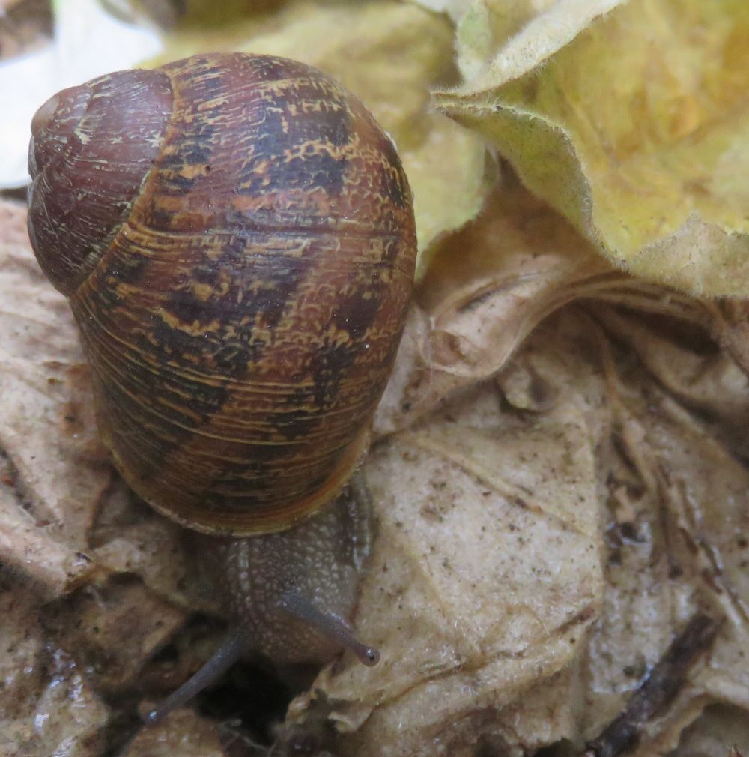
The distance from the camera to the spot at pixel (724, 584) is 7.4cm.
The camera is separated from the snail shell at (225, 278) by 6.1cm.
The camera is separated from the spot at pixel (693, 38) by 7.7cm.
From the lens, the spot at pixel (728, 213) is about 7.5cm away.
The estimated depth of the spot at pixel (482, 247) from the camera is 7.8cm.
